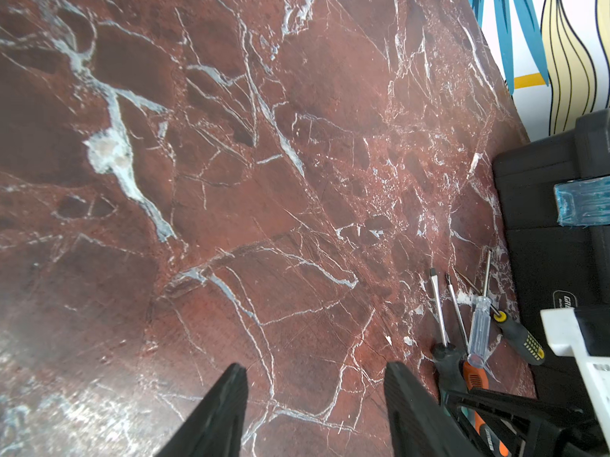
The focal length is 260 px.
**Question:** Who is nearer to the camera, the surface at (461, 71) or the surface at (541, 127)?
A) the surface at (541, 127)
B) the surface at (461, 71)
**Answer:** B

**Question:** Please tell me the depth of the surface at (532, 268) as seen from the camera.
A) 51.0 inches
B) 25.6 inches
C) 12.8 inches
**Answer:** C

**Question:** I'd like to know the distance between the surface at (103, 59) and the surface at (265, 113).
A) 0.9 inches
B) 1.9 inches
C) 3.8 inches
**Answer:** C

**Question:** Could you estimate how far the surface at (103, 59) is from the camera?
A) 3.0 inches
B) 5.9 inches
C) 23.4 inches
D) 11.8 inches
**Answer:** B

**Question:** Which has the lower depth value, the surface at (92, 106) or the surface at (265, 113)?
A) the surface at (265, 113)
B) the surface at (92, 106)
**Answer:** B

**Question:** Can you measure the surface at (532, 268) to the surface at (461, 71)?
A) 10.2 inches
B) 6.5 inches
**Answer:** A

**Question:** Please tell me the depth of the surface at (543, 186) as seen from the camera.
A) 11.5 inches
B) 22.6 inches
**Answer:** A

